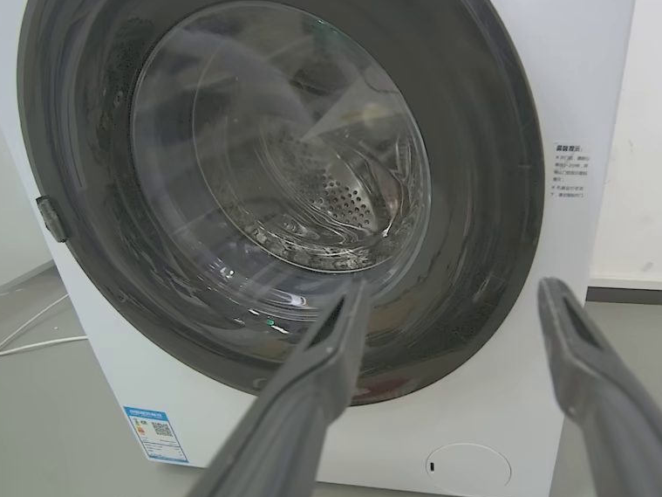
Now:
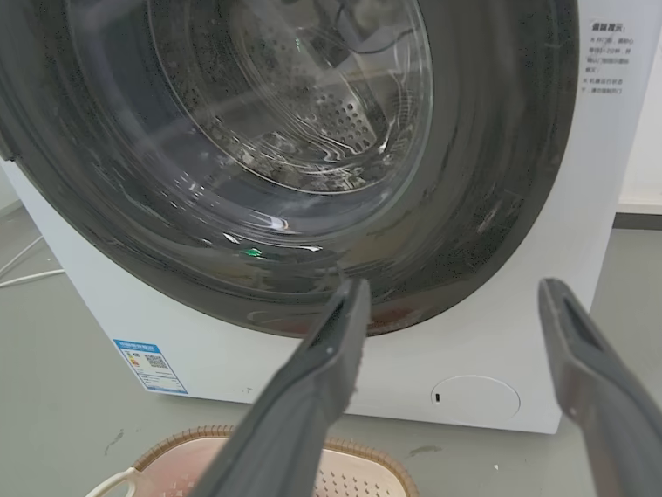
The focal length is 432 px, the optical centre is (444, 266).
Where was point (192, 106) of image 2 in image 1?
[223, 197]
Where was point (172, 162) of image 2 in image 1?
[201, 244]
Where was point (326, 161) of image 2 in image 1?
[337, 244]
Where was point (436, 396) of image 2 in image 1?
[431, 466]
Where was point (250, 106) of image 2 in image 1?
[268, 193]
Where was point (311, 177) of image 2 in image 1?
[323, 258]
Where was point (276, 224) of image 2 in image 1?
[295, 300]
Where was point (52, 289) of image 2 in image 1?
[60, 356]
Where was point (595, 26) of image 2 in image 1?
[558, 147]
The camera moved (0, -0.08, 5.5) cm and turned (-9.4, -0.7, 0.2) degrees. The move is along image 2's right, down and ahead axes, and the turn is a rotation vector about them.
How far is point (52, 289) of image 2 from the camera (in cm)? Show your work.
Match in image 1: (60, 356)
Lens distortion: too large to triangulate
Estimated depth ≈ 93.6 cm
